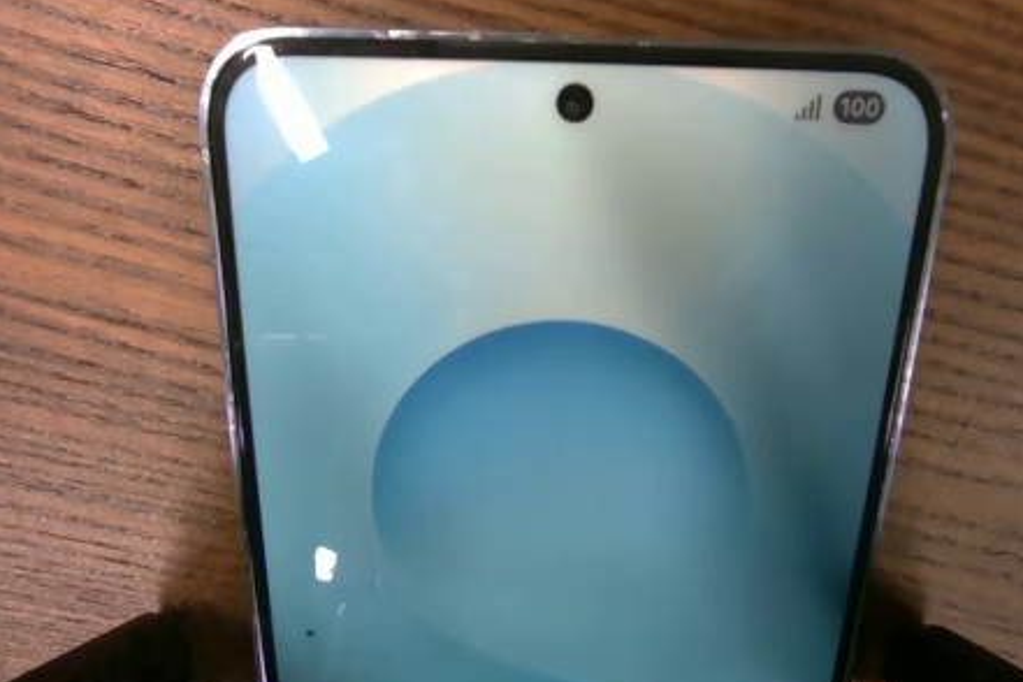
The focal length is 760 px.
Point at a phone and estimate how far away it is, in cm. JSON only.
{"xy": [574, 242], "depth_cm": 7.7}
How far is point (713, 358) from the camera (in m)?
0.080
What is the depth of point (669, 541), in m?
0.086
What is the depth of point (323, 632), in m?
0.091
